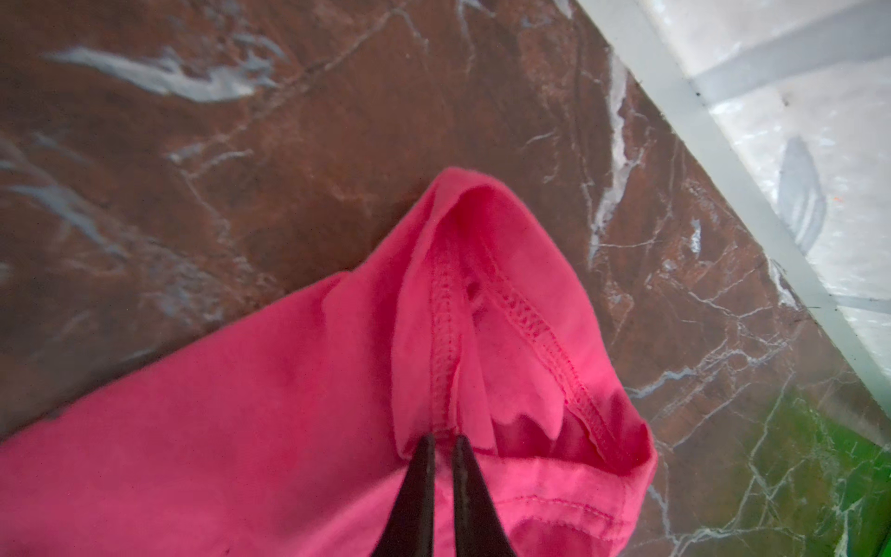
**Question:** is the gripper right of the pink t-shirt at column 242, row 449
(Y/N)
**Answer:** Y

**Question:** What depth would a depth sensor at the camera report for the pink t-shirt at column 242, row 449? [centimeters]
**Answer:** 8

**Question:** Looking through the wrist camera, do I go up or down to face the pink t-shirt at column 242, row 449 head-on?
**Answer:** up

